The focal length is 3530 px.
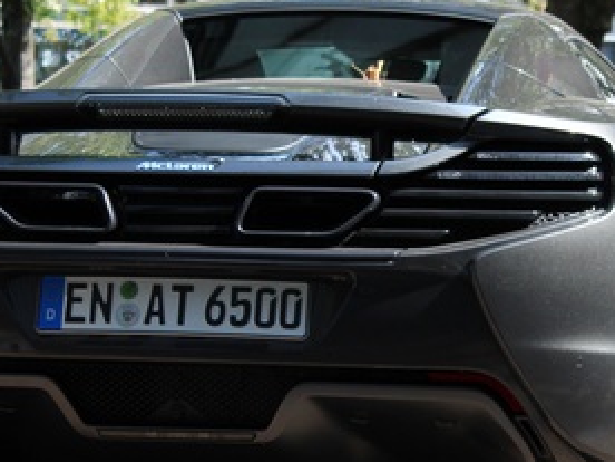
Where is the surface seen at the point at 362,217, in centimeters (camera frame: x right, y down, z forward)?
(11, -3, 714)

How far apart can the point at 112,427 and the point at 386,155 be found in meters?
0.82

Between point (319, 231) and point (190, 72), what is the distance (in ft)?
6.58

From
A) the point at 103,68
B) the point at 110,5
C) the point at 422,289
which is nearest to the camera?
the point at 422,289

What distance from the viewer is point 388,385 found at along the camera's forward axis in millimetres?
7180

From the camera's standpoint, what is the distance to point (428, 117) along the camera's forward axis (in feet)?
23.6

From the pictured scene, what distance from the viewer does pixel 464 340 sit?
23.2 feet

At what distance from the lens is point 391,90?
8.11 meters

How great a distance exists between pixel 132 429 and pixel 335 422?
1.41 ft

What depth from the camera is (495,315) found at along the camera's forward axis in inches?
279

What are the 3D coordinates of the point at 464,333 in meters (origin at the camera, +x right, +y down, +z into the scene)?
(0.31, 0.21, 7.08)

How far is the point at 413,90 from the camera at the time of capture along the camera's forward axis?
8339 millimetres

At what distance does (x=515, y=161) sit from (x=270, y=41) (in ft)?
7.06

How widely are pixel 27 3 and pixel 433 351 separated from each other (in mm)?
48372

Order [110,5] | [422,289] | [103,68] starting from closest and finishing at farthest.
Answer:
[422,289], [103,68], [110,5]

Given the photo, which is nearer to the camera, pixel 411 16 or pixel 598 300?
pixel 598 300

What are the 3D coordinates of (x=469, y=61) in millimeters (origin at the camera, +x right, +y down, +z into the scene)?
(412, -432, 9010)

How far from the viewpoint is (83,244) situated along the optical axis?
725cm

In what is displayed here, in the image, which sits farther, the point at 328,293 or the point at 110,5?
the point at 110,5

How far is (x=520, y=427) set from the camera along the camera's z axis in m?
7.28

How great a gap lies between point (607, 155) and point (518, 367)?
51 cm

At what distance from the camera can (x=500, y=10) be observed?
9334 mm

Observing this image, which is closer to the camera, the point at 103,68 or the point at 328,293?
the point at 328,293
